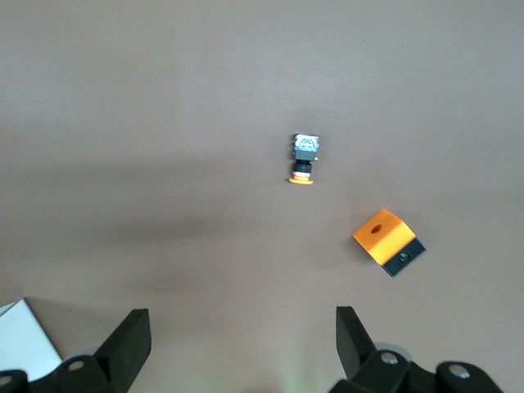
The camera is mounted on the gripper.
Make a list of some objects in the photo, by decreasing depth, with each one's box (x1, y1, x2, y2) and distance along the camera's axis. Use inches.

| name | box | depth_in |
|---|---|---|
| white box | [0, 299, 62, 382] | 20.6 |
| orange and black block | [289, 133, 318, 185] | 19.4 |
| orange and black block | [353, 209, 426, 277] | 19.3 |

